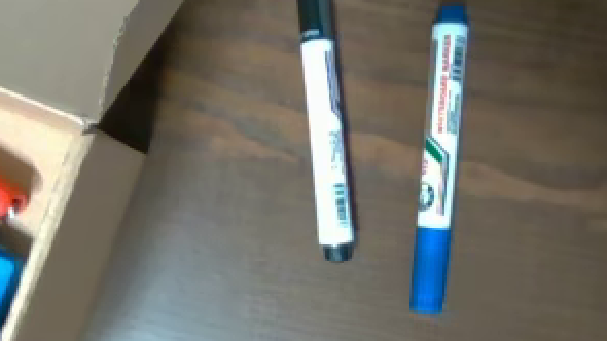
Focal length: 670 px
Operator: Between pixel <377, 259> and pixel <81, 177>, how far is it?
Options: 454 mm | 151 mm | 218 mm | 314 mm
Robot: 151 mm
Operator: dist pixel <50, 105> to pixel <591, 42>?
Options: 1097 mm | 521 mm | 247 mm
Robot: 247 mm
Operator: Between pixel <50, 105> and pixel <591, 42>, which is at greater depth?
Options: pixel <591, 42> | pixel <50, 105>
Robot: pixel <591, 42>
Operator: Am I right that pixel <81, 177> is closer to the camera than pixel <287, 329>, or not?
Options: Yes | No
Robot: Yes
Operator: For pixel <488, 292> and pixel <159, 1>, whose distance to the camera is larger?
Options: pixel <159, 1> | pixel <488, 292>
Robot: pixel <488, 292>
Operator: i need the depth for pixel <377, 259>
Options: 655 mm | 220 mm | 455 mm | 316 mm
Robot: 316 mm
